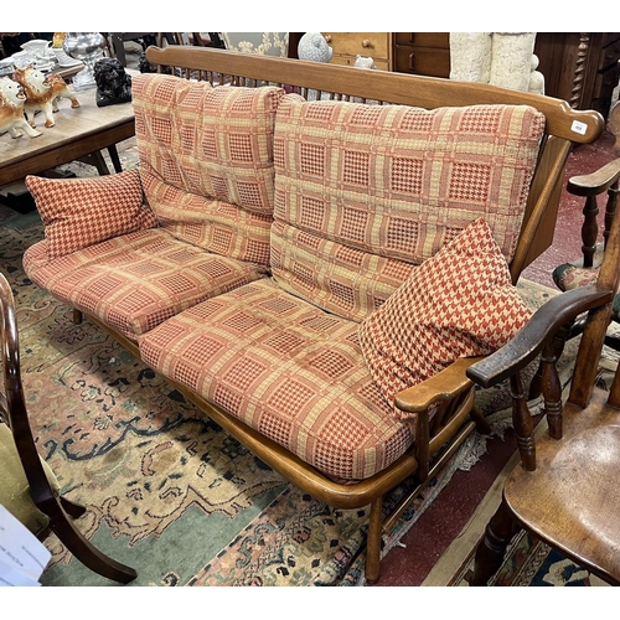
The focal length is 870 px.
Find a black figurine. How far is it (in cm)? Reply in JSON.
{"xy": [112, 82], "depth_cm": 337.7}
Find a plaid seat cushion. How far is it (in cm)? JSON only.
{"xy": [283, 376], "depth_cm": 210.2}
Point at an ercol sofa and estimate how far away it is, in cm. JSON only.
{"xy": [316, 254], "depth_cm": 239.9}
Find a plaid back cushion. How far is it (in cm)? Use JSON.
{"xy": [391, 192], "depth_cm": 216.7}
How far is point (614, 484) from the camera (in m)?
1.766
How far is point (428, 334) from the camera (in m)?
1.978
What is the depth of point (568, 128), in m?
1.943
